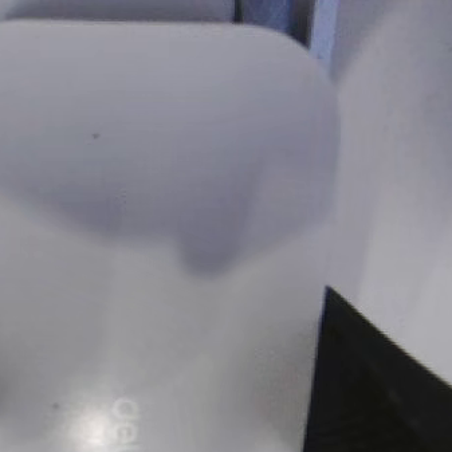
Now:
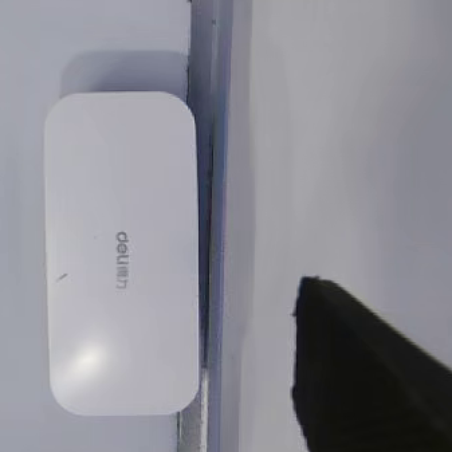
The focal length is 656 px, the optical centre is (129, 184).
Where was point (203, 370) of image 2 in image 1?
out of view
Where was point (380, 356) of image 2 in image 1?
on the gripper
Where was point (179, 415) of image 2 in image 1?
out of view
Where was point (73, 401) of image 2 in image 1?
out of view
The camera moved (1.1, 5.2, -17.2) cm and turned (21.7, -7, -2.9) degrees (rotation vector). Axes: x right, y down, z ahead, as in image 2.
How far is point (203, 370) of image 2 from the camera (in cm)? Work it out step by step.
Match in image 1: out of view, so can't triangulate
Estimated depth ≈ 30.0 cm
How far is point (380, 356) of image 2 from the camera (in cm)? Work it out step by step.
Match in image 1: it moves with the camera, so can't triangulate
Estimated depth ≈ 9.0 cm
